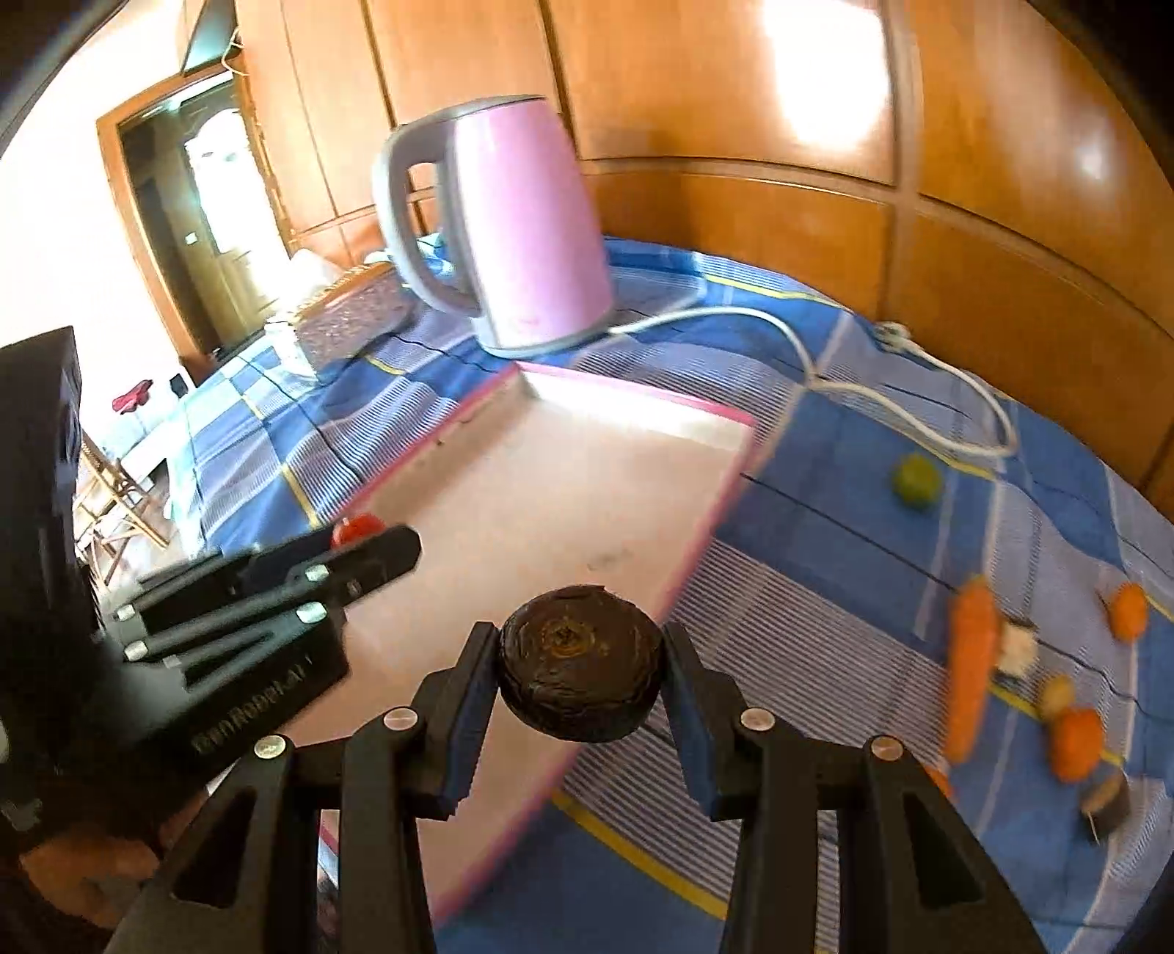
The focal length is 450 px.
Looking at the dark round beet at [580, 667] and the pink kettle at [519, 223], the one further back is the pink kettle.
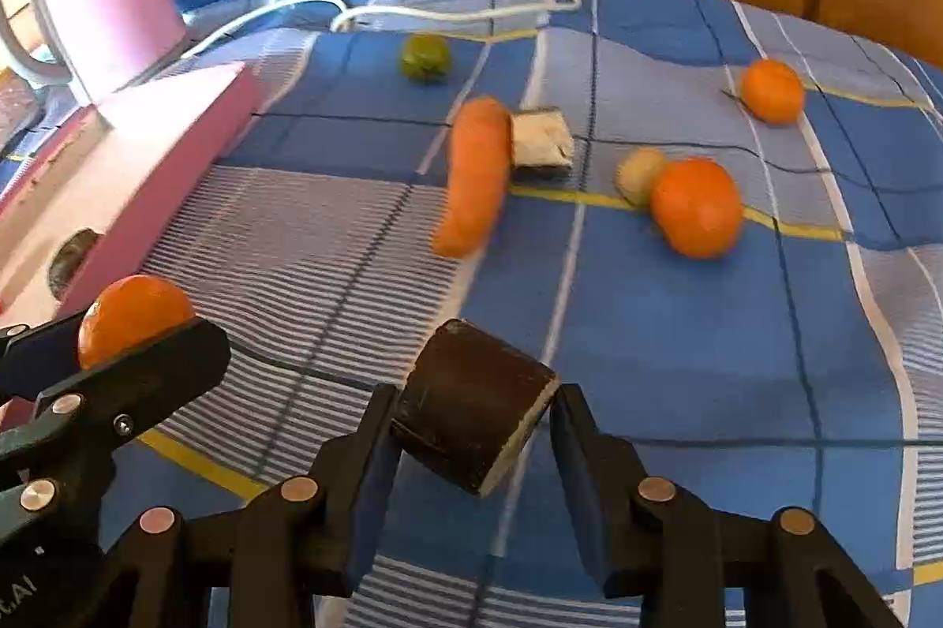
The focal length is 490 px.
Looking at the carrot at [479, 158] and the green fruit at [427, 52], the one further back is the green fruit.
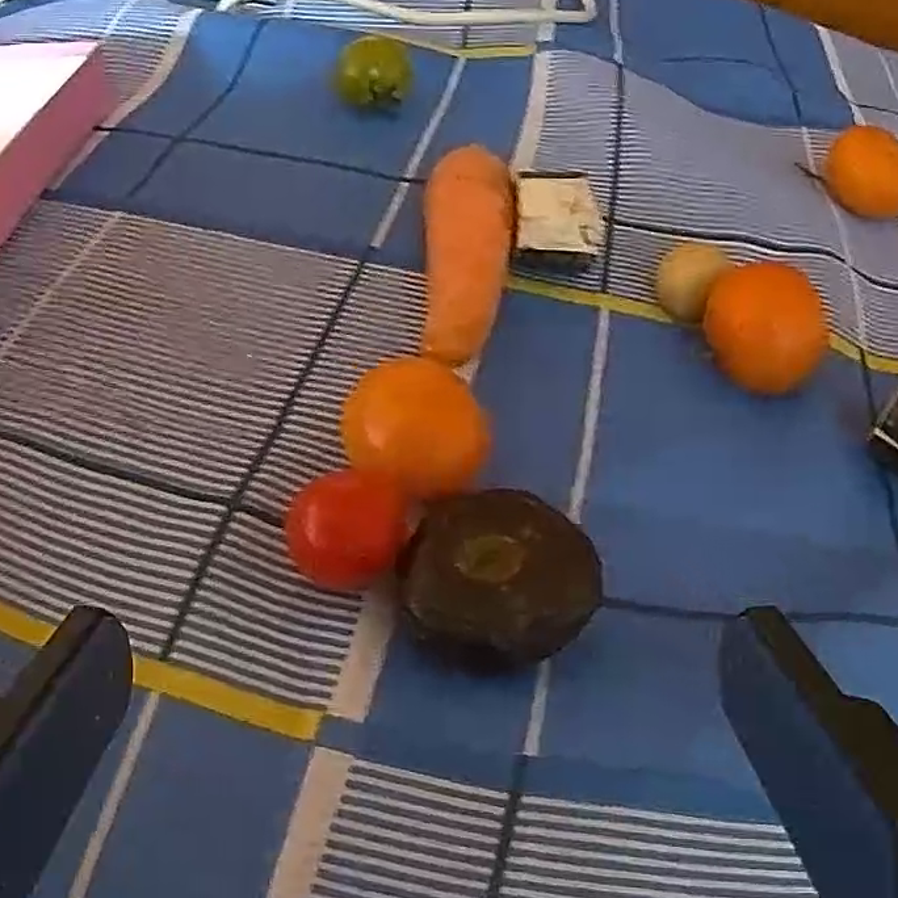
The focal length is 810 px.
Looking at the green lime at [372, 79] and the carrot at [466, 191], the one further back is the green lime.
